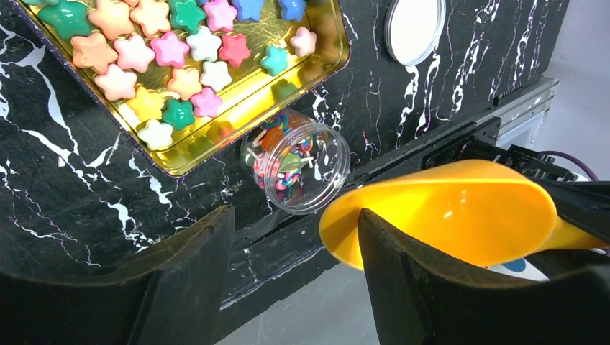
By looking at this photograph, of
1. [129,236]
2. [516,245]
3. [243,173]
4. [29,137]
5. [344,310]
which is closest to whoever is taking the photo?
[516,245]

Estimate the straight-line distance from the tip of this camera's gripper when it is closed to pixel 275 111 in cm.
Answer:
10.5

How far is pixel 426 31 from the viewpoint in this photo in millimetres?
351

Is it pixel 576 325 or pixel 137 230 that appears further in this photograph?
pixel 137 230

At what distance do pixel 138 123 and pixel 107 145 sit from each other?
0.101ft

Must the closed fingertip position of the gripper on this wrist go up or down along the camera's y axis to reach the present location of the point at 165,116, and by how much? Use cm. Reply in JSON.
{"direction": "up", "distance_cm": 6.1}

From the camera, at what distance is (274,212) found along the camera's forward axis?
0.349 meters

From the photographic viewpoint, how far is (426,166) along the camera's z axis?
1.570ft

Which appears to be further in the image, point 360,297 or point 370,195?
point 360,297

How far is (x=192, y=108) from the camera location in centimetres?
23.7

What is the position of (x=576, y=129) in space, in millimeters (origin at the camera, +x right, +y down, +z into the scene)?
(556, -92, 616)

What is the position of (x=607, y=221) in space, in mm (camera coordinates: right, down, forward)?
(144, 22, 144)

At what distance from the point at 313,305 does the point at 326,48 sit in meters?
0.381

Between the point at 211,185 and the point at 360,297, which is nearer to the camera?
the point at 211,185

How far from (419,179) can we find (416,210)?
0.115 feet

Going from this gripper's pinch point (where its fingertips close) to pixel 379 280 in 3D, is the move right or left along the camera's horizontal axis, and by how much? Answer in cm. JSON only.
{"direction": "right", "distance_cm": 3.0}

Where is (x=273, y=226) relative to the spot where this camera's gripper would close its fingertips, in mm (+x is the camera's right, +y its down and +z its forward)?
(-28, 42, 221)

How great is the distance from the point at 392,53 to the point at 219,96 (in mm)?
197

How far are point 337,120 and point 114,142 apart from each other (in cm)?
21.3

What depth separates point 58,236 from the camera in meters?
0.235

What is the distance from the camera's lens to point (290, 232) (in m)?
0.384

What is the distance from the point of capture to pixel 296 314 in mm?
463

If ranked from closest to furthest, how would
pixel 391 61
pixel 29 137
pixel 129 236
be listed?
pixel 29 137 < pixel 129 236 < pixel 391 61

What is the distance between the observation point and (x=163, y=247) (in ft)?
0.301

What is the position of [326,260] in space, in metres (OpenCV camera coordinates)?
(0.038, 0.121, 0.443)

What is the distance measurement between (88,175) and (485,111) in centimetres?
57.1

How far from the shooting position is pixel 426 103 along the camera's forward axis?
1.370ft
